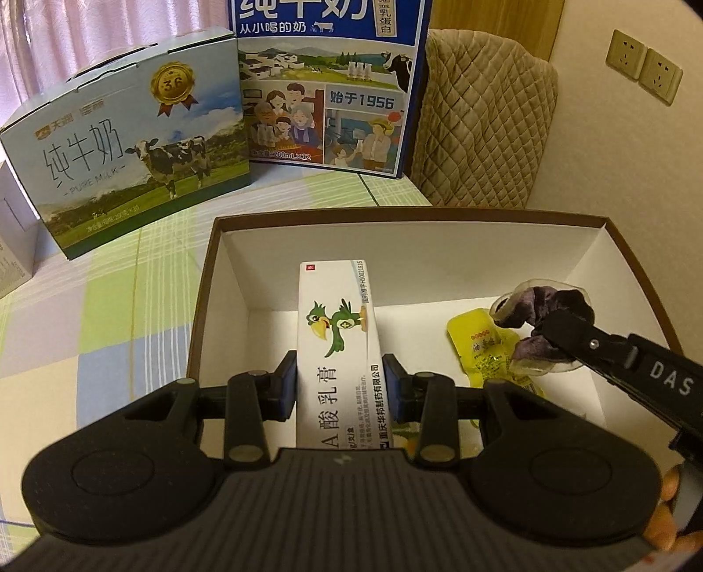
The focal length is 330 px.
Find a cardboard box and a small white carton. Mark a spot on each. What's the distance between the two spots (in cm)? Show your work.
Cardboard box: pixel (143, 137), depth ≈ 27.9 cm
Small white carton: pixel (342, 400), depth ≈ 12.2 cm
Offset across the image ≈ 29.2 cm
Depth offset = 27.9 - 12.2 = 15.7 cm
Distance = √(offset across the image² + depth offset²) = √(29.2² + 15.7²) = 33.2 cm
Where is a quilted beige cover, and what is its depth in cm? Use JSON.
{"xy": [489, 100], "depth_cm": 48.6}
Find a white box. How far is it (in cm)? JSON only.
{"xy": [435, 265], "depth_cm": 26.5}
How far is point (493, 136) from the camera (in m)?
0.563
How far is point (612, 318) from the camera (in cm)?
23.8
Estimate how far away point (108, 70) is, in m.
0.210
